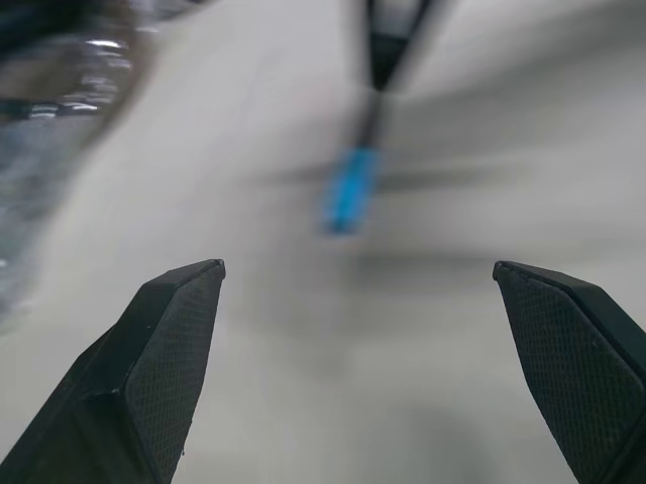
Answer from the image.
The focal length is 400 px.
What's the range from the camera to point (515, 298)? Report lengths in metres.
0.094

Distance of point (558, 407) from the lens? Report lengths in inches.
3.0

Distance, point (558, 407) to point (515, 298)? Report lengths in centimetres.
2.6

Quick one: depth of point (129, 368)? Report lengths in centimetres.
5.8

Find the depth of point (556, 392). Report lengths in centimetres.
7.6

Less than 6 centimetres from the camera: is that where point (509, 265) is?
No.

